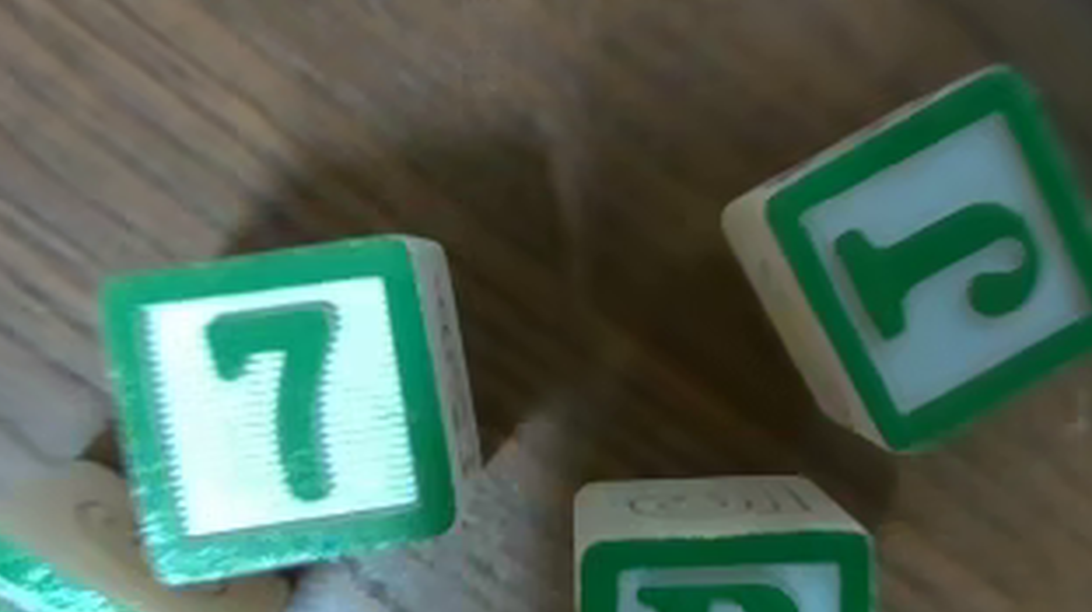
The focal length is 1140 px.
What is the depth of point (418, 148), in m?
0.135
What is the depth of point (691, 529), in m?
0.115
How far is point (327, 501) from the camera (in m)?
0.109
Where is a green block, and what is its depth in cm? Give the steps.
Location: (922, 253)
Edges: (863, 135), (1007, 399)
Apparent size = √((1007 − 863)² + (399 − 135)²) = 301 px
Physical size ≈ 3.0 cm
Depth = focal length × physical size / apparent size = 1140 × 3.0 / 301 = 11.4 cm
